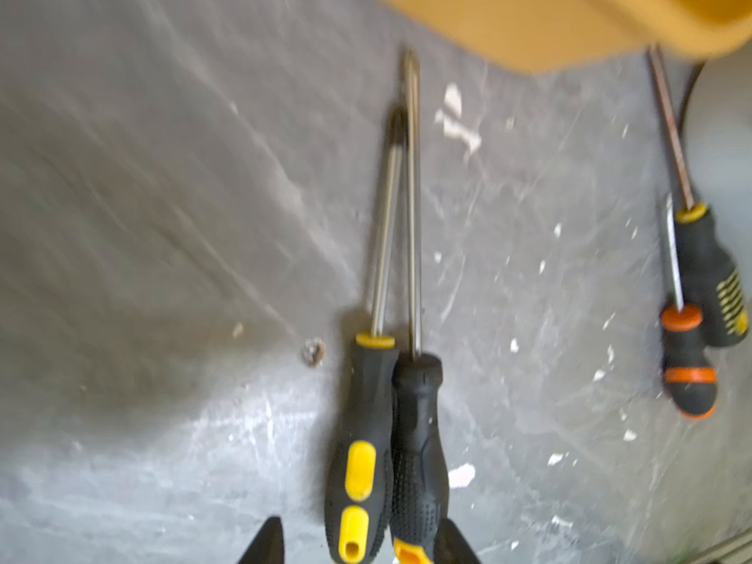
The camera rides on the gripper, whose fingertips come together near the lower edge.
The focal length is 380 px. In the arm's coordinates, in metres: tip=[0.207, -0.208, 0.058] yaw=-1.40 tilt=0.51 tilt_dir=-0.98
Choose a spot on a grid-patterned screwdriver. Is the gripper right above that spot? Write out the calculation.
Grid-patterned screwdriver: at (711, 278)
Spot straight below the gripper: (287, 433)
Gap right in the image ≈ 0.254 m
Gap up in the image ≈ 0.038 m
Image right, in the arm's axes = (cos(yaw), sin(yaw)) = (cos(-1.40), sin(-1.40)) = (0.170, -0.985)
Image up, in the arm's axes = (-sin(yaw), cos(yaw)) = (0.985, 0.170)
Move = gap right × image right + gap up × image up = 0.254 × (0.170, -0.985) + 0.038 × (0.985, 0.170) = (0.081, -0.244) m
Goal = tip + move = (0.207, -0.208) + (0.081, -0.244) = (0.288, -0.452) m
Distance to move = √(0.081² + (-0.244)²) = 0.257 m
Lined up (within 0.02 m)? 0.257 ≥ 0.02, so no
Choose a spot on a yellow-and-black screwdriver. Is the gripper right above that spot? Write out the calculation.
Yellow-and-black screwdriver: at (356, 453)
Spot straight below the gripper: (287, 433)
Gap right in the image ≈ 0.020 m
Gap up in the image ≈ -0.003 m
Image right, in the arm's axes = (cos(yaw), sin(yaw)) = (cos(-1.40), sin(-1.40)) = (0.170, -0.985)
Image up, in the arm's axes = (-sin(yaw), cos(yaw)) = (0.985, 0.170)
Move = gap right × image right + gap up × image up = 0.020 × (0.170, -0.985) + (-0.003) × (0.985, 0.170) = (0.000, -0.020) m
Goal = tip + move = (0.207, -0.208) + (0.000, -0.020) = (0.207, -0.228) m
Distance to move = √(0.000² + (-0.020)²) = 0.02000 m
Lined up (within 0.02 m)? 0.02000 ≥ 0.02, so no
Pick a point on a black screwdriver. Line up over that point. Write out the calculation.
Black screwdriver: at (418, 453)
Spot straight below the gripper: (287, 433)
Gap right in the image ≈ 0.045 m
Gap up in the image ≈ -0.010 m
Image right, in the arm's axes = (cos(yaw), sin(yaw)) = (cos(-1.40), sin(-1.40)) = (0.170, -0.985)
Image up, in the arm's axes = (-sin(yaw), cos(yaw)) = (0.985, 0.170)
Move = gap right × image right + gap up × image up = 0.045 × (0.170, -0.985) + (-0.010) × (0.985, 0.170) = (-0.002, -0.046) m
Goal = tip + move = (0.207, -0.208) + (-0.002, -0.046) = (0.205, -0.254) m
Distance to move = √((-0.002)² + (-0.046)²) = 0.046 m
Already lined up (within 0.02 m)? 0.046 ≥ 0.02, so no
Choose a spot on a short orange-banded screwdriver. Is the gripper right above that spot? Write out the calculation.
Short orange-banded screwdriver: at (689, 366)
Spot straight below the gripper: (287, 433)
Gap right in the image ≈ 0.264 m
Gap up in the image ≈ -0.017 m (measured in the arm's xy plane; from this camera angle, the point appears above the landing spot)
Image right, in the arm's axes = (cos(yaw), sin(yaw)) = (cos(-1.40), sin(-1.40)) = (0.170, -0.985)
Image up, in the arm's axes = (-sin(yaw), cos(yaw)) = (0.985, 0.170)
Move = gap right × image right + gap up × image up = 0.264 × (0.170, -0.985) + (-0.017) × (0.985, 0.170) = (0.028, -0.263) m
Goal = tip + move = (0.207, -0.208) + (0.028, -0.263) = (0.235, -0.471) m
Distance to move = √(0.028² + (-0.263)²) = 0.264 m
Lined up (within 0.02 m)? 0.264 ≥ 0.02, so no
